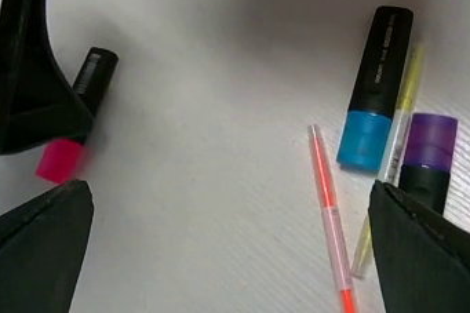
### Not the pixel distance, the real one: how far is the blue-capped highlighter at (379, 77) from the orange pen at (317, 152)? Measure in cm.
Approximately 5.9 centimeters.

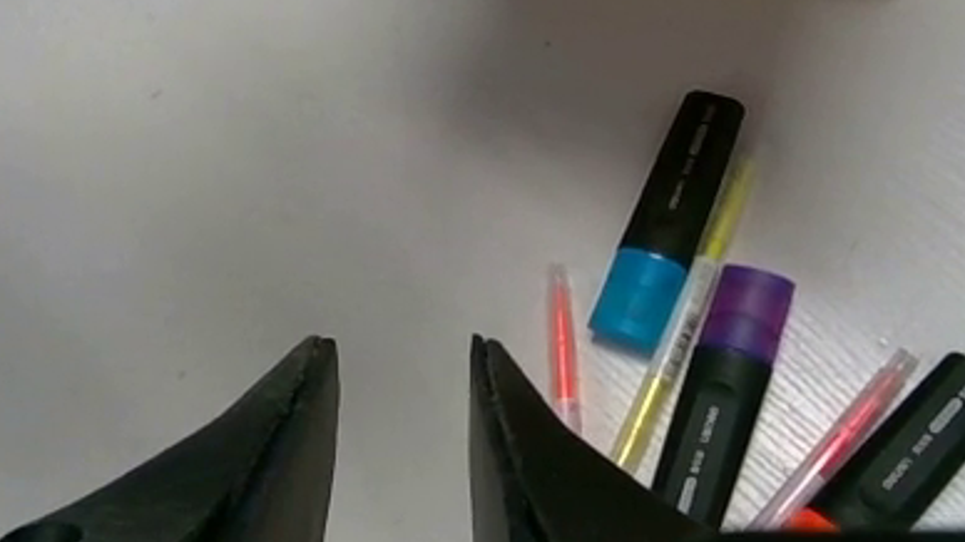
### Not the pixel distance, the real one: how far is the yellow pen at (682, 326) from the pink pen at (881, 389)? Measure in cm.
Approximately 6.8 centimeters.

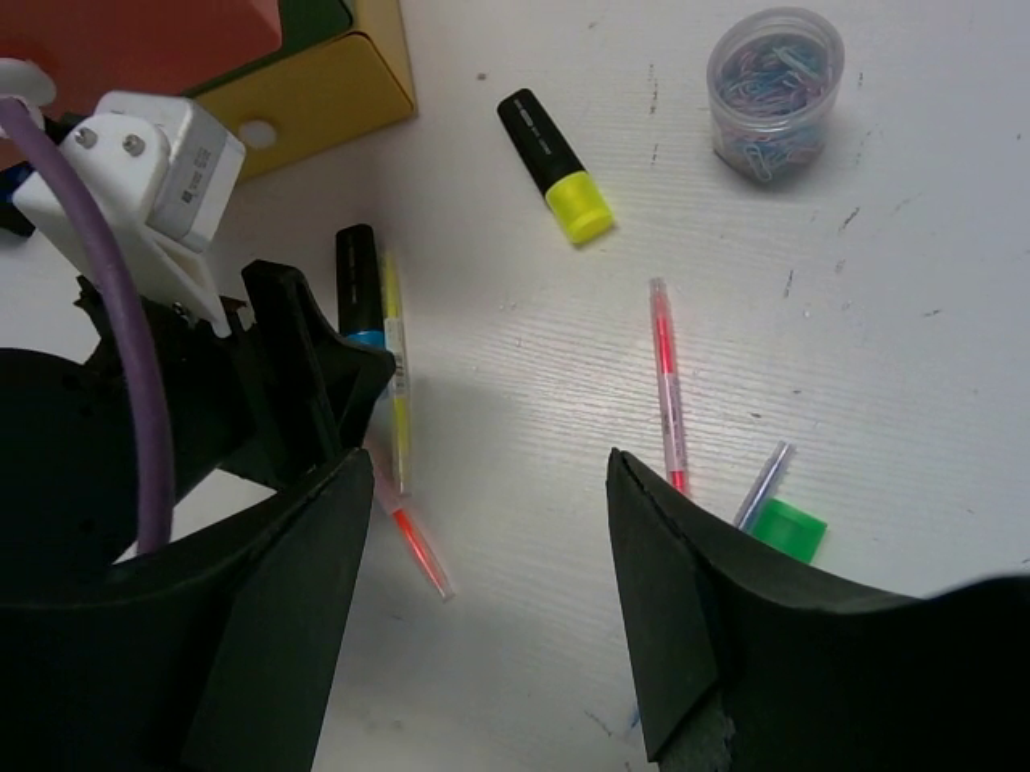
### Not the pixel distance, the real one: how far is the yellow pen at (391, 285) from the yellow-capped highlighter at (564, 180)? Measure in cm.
Approximately 11.6 centimeters.

